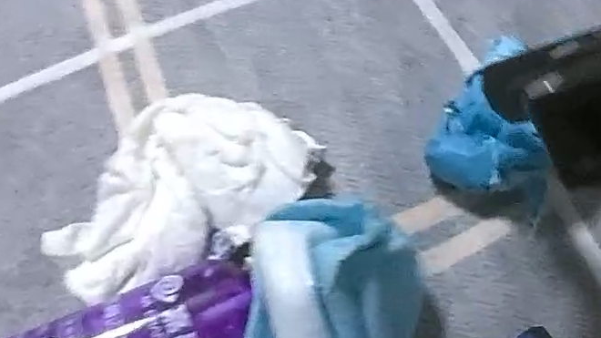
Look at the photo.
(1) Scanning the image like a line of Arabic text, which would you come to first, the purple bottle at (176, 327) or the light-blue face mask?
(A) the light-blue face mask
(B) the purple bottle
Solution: (A)
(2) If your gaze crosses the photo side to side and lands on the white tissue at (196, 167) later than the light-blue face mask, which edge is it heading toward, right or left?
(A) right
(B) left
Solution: (B)
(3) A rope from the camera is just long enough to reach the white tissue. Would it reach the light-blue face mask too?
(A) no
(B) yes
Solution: (B)
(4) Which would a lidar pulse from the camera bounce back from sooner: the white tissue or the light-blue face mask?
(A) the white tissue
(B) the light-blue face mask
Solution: (B)
